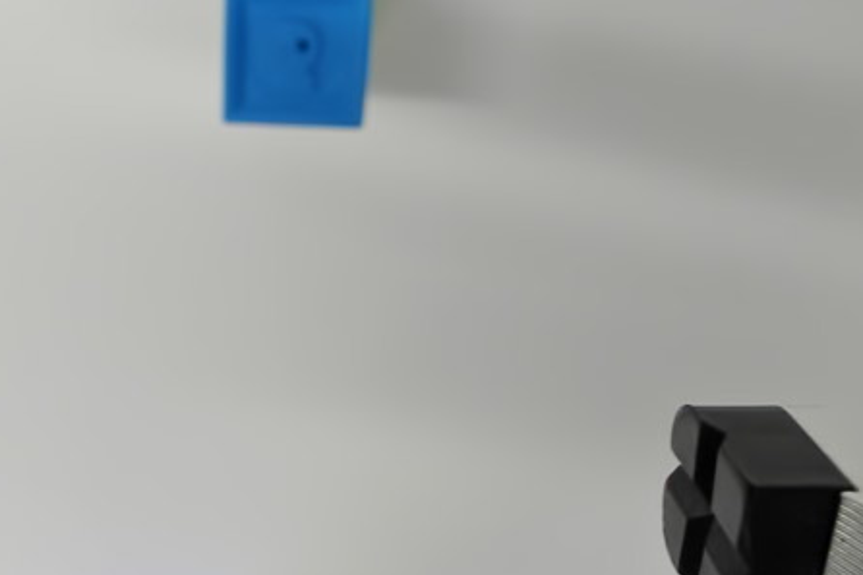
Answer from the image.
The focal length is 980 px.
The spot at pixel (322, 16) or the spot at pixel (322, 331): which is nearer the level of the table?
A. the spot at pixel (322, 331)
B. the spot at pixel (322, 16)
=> A
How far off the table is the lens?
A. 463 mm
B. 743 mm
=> A
